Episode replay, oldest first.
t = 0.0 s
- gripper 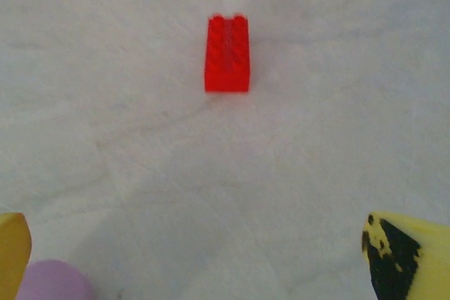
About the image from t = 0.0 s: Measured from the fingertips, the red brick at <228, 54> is 0.164 m away.
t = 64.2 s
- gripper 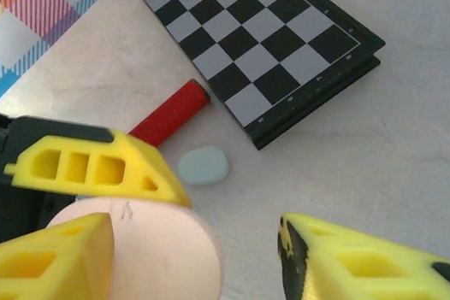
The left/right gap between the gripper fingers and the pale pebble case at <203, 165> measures 0.012 m right.
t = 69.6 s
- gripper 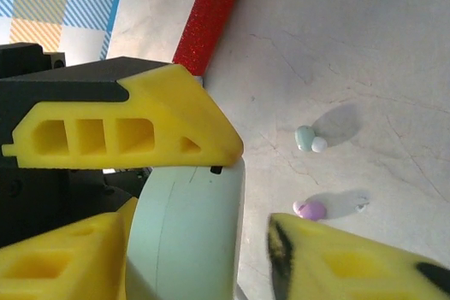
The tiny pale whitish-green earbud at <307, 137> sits 0.199 m from the gripper's fingertips.
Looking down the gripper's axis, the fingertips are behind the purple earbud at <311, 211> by 0.135 m.
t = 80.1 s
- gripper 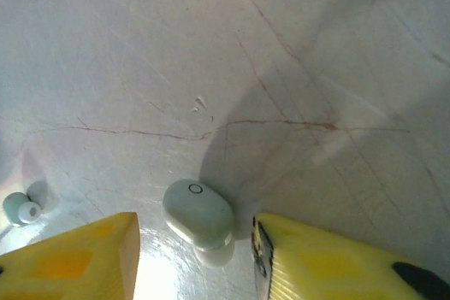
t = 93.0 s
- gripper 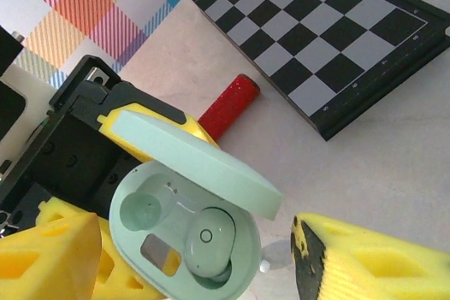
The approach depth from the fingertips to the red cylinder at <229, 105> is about 0.344 m.
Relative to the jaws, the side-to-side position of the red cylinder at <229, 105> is 0.051 m right.
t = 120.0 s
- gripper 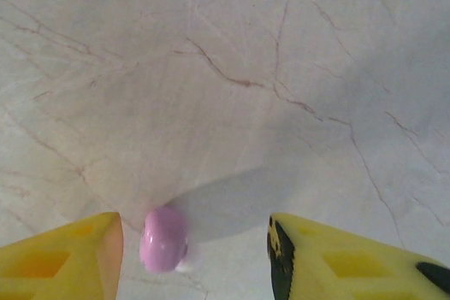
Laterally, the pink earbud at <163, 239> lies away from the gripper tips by 0.010 m left.
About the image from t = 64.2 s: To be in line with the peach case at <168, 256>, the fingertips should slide 0.008 m left.
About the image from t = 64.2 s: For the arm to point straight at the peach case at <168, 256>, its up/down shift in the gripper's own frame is 0.010 m down.
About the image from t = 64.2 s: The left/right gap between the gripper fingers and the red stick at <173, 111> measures 0.024 m left.
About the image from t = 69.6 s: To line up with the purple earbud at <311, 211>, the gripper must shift right.
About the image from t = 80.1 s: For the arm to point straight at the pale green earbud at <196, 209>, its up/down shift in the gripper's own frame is 0.005 m up.
